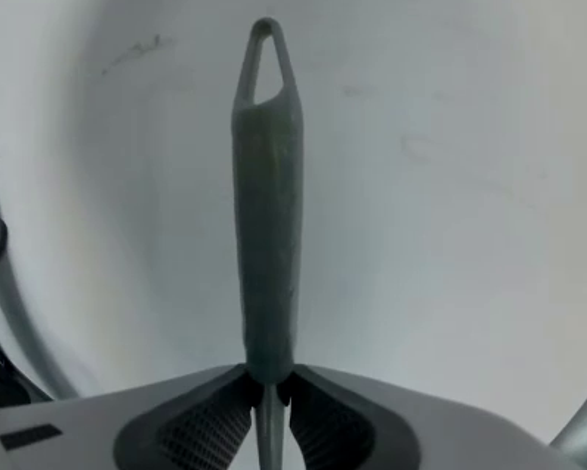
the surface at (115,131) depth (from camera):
8 in
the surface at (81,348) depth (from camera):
12 in
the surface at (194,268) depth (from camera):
9 in
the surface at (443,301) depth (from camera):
8 in
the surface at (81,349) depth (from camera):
12 in
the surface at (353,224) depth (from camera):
7 in
